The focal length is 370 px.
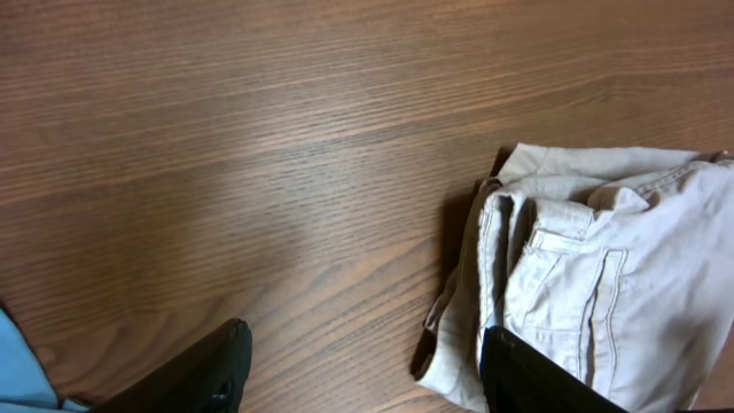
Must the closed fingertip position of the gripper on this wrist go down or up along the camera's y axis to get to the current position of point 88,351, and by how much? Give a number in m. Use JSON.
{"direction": "down", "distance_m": 0.058}

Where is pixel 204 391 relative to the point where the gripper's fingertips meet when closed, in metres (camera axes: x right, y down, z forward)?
(-0.030, 0.002, -0.025)

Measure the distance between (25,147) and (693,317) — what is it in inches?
21.48

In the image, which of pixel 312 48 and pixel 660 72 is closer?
pixel 312 48

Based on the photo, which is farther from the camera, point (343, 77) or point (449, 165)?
point (449, 165)

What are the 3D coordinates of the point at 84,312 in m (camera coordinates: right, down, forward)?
(-0.179, 0.066, 0.232)

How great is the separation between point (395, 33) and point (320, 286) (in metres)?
0.202

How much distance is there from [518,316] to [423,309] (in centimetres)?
7.3

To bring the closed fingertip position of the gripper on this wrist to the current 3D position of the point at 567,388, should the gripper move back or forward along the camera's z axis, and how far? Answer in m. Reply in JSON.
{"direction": "back", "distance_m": 0.033}

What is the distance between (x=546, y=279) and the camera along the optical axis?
0.290 metres

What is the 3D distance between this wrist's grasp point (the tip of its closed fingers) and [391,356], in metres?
0.220

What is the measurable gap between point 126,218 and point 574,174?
349 mm

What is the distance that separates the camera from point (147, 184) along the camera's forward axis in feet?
0.789

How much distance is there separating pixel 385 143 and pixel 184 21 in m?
0.161

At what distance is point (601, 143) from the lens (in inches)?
14.00

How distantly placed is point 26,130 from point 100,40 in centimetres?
6.9

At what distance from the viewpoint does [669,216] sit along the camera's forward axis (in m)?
0.325

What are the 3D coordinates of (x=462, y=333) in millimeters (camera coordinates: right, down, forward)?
(73, 98, 289)

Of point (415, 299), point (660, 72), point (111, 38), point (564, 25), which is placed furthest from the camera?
point (660, 72)

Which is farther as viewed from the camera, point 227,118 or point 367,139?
point 367,139

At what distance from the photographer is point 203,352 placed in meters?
0.073

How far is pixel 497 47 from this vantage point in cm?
31.7

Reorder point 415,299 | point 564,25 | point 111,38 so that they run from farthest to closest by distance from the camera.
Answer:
point 564,25
point 415,299
point 111,38

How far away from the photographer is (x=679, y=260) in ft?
1.111

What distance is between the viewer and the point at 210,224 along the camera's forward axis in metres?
0.253

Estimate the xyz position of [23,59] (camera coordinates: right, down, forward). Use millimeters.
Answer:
(-204, -88, 219)

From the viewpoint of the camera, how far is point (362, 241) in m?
0.286
